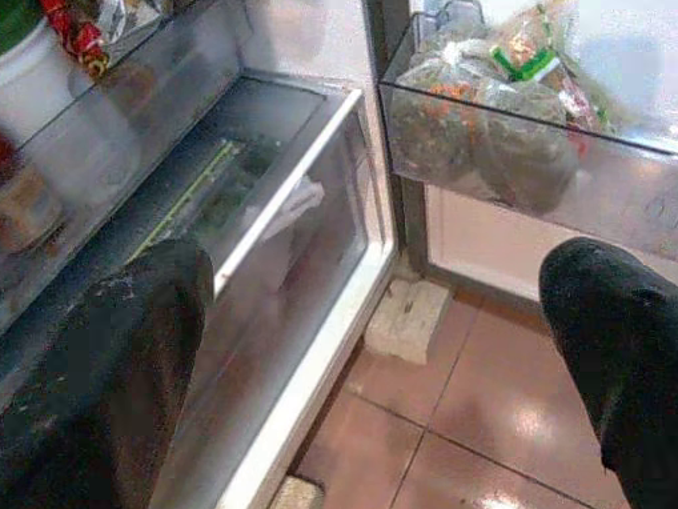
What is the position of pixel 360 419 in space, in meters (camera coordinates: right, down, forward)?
(0.030, 0.230, 0.770)

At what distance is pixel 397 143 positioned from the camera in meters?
0.408

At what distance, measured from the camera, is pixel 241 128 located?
553 millimetres

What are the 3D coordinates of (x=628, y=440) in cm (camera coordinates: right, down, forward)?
(3.9, 2.5, 7.4)

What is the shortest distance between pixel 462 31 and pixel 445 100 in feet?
0.289

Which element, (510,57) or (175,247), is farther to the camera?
(510,57)

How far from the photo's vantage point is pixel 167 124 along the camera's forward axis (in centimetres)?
51.8

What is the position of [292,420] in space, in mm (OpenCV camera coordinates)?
(-56, 200, 663)

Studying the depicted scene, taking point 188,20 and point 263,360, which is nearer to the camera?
point 188,20

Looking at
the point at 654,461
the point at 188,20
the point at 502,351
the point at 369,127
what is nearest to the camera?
the point at 654,461

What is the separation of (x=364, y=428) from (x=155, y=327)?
72.9cm

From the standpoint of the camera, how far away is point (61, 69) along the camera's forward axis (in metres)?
0.412

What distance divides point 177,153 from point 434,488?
1.707 ft

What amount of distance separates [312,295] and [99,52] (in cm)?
36.6

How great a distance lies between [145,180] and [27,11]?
0.171 m

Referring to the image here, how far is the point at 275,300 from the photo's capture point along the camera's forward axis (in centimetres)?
58.0

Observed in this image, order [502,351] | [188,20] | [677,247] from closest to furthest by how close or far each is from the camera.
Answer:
[677,247]
[188,20]
[502,351]

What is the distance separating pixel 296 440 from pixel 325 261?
0.222m

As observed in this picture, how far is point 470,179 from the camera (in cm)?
39.6

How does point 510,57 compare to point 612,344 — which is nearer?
point 612,344

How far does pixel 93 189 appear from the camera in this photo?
1.532ft

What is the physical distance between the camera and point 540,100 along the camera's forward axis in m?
0.362

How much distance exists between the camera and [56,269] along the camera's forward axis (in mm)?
460
